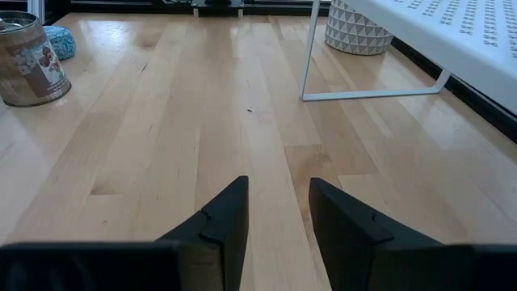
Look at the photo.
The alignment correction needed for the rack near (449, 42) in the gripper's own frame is 87 millimeters to the right and 58 millimeters up.
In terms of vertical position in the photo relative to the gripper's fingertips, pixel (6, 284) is further down.
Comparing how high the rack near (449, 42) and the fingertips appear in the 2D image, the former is higher.
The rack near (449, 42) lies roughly 114 millimeters from the fingertips.
